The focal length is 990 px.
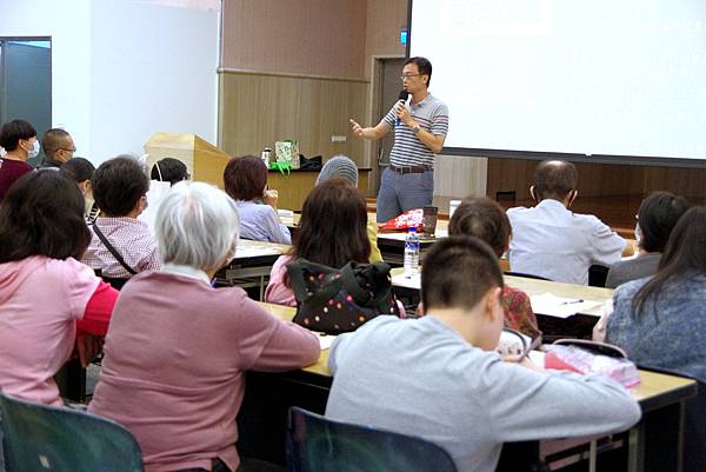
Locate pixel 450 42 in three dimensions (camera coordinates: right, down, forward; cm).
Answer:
(89, -176, 903)

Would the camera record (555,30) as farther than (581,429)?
Yes

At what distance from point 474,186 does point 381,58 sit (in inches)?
88.9

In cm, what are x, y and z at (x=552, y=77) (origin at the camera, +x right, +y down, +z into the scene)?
(171, -136, 851)

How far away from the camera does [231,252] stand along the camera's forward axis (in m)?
2.47

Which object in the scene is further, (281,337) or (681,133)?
(681,133)

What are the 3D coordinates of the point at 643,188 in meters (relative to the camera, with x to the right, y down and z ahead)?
(3.97, -0.64, 13.56)

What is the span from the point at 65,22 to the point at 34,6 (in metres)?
0.58

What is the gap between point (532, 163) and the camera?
1169 centimetres

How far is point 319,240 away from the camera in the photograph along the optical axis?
3264 mm

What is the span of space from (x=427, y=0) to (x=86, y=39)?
128 inches

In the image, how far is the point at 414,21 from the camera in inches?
363

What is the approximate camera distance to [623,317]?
9.22ft

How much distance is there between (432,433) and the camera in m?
1.94

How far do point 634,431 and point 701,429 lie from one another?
0.86 feet

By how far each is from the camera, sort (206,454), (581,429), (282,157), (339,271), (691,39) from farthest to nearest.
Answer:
(282,157) > (691,39) > (339,271) > (206,454) > (581,429)

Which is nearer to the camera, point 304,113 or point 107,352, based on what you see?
point 107,352

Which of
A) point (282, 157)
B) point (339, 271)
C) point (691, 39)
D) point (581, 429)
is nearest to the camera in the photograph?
point (581, 429)

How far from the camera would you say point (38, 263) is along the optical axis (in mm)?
2746

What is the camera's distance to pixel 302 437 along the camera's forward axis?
84.1 inches

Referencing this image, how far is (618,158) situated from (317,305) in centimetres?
578

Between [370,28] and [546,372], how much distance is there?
35.9ft

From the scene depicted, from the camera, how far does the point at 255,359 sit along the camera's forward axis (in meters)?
2.34
